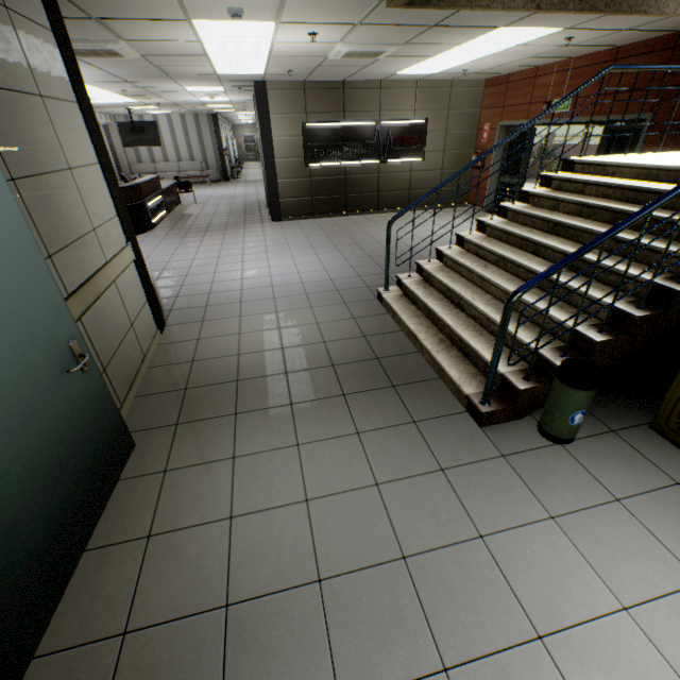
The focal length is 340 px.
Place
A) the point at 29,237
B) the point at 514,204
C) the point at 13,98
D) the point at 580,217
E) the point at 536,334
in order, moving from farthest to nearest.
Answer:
1. the point at 514,204
2. the point at 580,217
3. the point at 536,334
4. the point at 13,98
5. the point at 29,237

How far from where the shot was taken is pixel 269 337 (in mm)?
4219

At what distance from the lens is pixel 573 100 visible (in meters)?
6.93

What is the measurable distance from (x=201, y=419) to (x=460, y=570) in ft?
7.51

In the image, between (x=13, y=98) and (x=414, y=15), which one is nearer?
(x=13, y=98)

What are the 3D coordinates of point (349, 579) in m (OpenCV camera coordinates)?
(0.05, 1.34, 1.90)

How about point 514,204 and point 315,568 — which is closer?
point 315,568

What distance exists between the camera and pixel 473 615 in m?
1.74

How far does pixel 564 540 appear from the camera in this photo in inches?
80.4

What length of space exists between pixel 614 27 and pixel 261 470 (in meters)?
7.28

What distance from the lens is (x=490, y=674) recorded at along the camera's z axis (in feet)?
5.09

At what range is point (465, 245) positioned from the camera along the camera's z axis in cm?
468

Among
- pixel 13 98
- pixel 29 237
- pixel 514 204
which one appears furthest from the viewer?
pixel 514 204

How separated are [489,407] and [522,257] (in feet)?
6.52

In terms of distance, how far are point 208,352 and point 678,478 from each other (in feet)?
14.1

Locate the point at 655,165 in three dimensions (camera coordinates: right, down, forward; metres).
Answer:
(3.32, -1.84, 3.58)

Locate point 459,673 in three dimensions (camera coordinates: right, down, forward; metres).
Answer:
(0.55, 1.53, 1.56)

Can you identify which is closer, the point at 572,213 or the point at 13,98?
the point at 13,98

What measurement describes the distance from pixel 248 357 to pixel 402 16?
4378 millimetres

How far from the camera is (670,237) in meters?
2.40

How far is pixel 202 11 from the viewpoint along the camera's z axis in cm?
360

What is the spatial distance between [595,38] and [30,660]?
9.18 meters

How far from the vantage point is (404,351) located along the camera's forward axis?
3.86m
